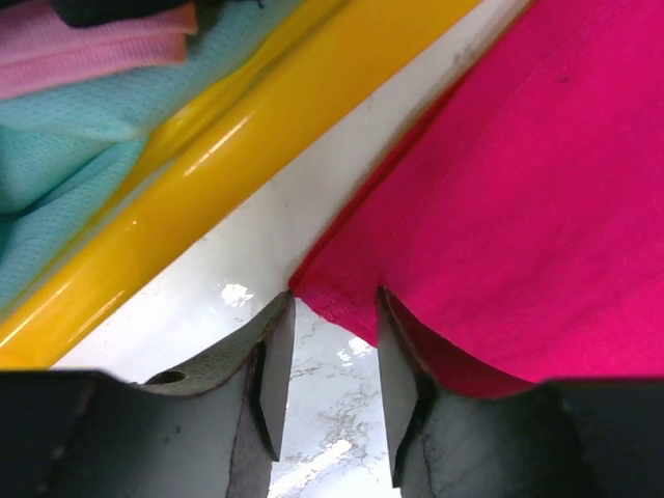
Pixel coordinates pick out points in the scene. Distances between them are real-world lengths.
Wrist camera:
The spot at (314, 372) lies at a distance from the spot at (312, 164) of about 91 mm.
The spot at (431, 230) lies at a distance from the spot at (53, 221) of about 114 mm.
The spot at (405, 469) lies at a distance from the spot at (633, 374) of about 174 mm.
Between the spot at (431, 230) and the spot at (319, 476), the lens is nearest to the spot at (431, 230).
